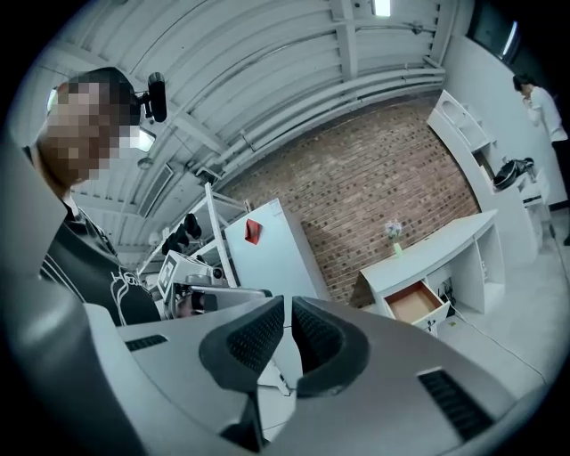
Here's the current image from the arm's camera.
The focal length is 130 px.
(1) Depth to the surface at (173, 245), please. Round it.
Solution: ~1.1 m
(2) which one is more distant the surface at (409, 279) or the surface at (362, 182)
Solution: the surface at (362, 182)
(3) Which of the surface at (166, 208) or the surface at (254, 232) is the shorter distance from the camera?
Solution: the surface at (254, 232)
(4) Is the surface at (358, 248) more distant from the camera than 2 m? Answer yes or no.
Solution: no
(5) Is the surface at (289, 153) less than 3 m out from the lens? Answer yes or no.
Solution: yes
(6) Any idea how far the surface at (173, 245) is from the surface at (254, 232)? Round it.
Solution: ~1.0 m
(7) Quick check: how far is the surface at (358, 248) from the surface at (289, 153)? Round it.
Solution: ~1.4 m
